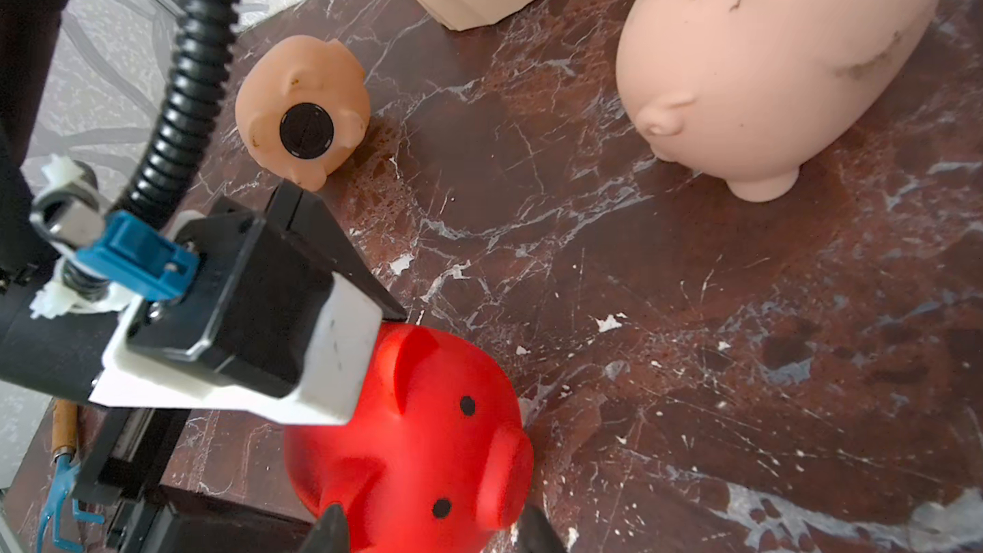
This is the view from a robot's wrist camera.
**Question:** How much lateral travel brings the tool tip in line with the tipped tan piggy bank? A rough figure will do. Don't use digits.
**Answer:** eleven centimetres to the left

**Question:** the depth at the tipped tan piggy bank? A rough figure will do. Don't use digits.
**Answer:** thirty-eight centimetres

